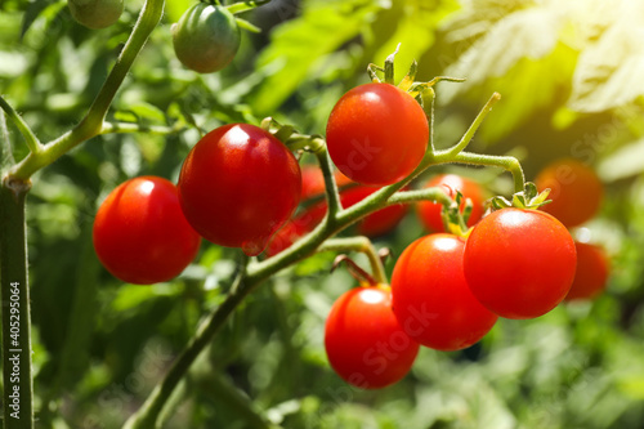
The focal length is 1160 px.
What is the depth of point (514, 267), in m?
0.272
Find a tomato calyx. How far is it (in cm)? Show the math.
Location: (523, 199)
Edge pixels: (491, 205), (549, 193)
Apparent size = sqrt((549 - 491)^2 + (205 - 193)^2) = 59 px
True size: about 1.5 cm
Depth = focal length * true size / apparent size = 1160 * 1.5 / 59 = 29.5 cm
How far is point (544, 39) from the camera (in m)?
0.378
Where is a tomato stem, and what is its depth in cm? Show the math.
Location: (474, 125)
Edge pixels: (452, 155), (497, 93)
Apparent size = sqrt((497 - 452)^2 + (155 - 93)^2) = 77 px
True size: about 1.8 cm
Depth = focal length * true size / apparent size = 1160 * 1.8 / 77 = 27.1 cm
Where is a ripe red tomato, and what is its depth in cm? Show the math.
Location: (240, 187)
Edge pixels: (229, 246), (249, 125)
Apparent size = sqrt((249 - 229)^2 + (246 - 125)^2) = 123 px
True size: about 2.9 cm
Depth = focal length * true size / apparent size = 1160 * 2.9 / 123 = 27.3 cm
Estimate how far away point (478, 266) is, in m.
0.276
